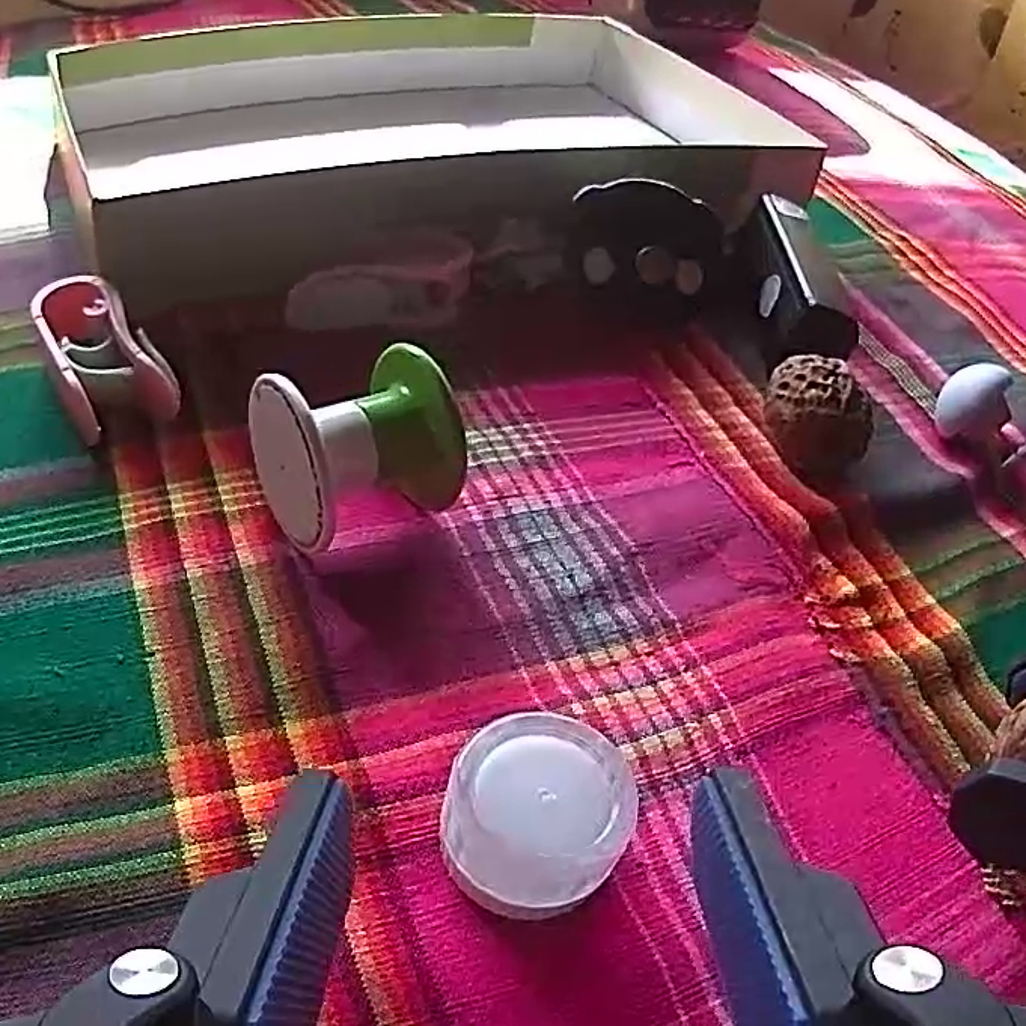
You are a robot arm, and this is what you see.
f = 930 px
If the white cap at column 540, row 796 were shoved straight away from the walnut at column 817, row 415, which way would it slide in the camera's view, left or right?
Left

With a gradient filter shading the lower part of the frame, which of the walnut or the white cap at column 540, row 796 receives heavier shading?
The white cap

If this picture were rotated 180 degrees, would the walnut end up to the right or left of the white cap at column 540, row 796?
Left

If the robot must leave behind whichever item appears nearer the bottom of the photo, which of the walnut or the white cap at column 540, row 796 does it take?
The walnut

